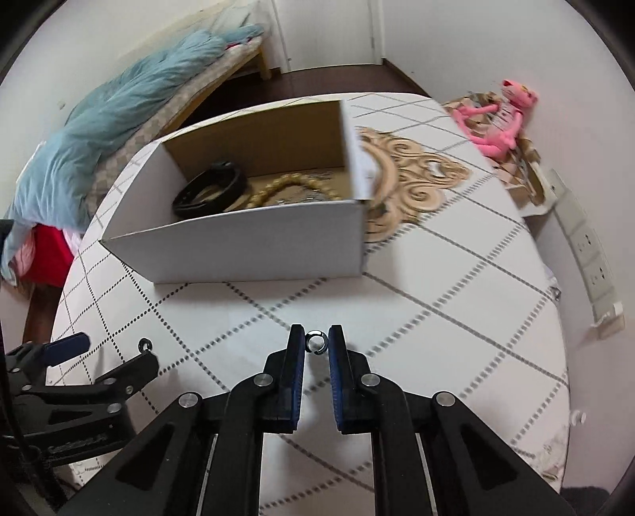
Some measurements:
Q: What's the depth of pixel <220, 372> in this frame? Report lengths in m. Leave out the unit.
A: 0.141
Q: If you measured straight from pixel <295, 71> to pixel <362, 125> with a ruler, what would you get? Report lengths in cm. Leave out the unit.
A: 226.6
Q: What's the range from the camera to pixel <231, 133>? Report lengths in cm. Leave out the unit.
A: 18.2
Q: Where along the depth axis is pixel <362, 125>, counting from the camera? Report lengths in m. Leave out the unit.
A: 0.255
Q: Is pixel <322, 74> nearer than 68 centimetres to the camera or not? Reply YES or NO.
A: NO
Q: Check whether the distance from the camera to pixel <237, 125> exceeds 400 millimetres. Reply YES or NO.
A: NO
